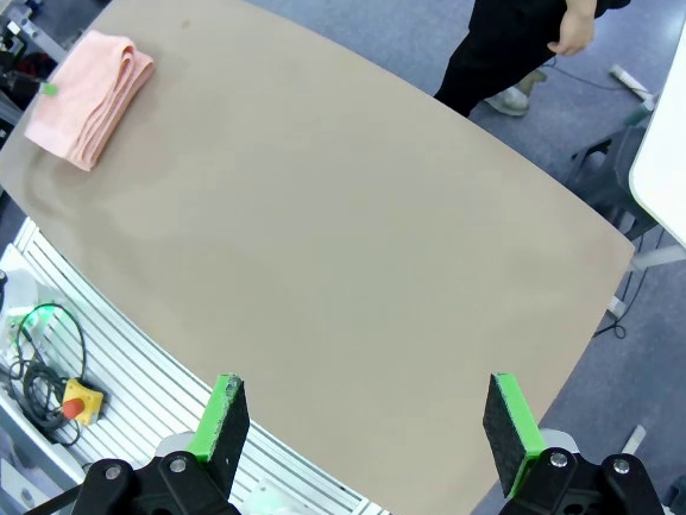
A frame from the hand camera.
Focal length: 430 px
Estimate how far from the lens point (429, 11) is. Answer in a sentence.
Relative to the camera, point (429, 11) sits at a depth of 169.3 cm.
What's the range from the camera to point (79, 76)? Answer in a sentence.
The estimated depth of point (79, 76) from the camera is 69.9 cm.
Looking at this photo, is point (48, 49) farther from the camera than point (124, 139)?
Yes
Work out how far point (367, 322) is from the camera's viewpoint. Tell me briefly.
The depth at point (367, 322) is 64.7 cm.
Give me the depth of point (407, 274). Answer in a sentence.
From the viewpoint of this photo, point (407, 274) is 65.4 cm away.
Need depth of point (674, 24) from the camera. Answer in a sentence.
Relative to the camera, point (674, 24) sits at a depth of 164.6 cm.
